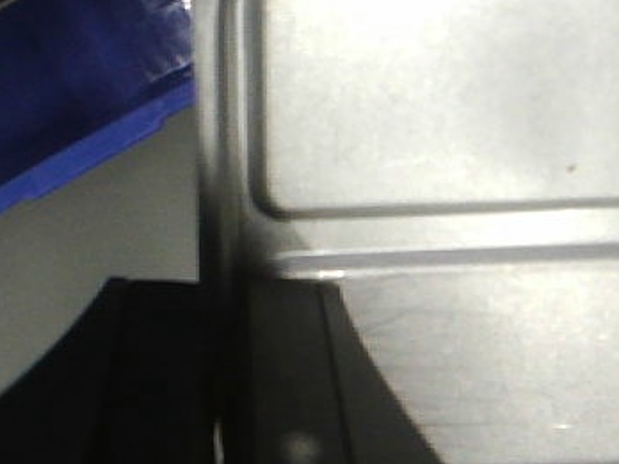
camera to the spot at pixel (24, 84) distance pls
(in m) No need to be exact. Number only.
0.83
What is the distance between the spot at pixel (24, 84) and the spot at pixel (217, 0), measured point to point in m? No need to be exact. Number only.
0.78
distance camera the spot at pixel (253, 134)
(in m) No need to be exact. Number only.
0.11
Is the spot at pixel (216, 169) more than 0.08 m from where the picture was taken?
yes
Distance between the spot at pixel (468, 22) and the spot at pixel (253, 134) please
(in m) No need to be exact. Number only.
0.03
how far away is the spot at pixel (468, 22) from the camera in this shot
(in m) No need to be exact. Number only.
0.12
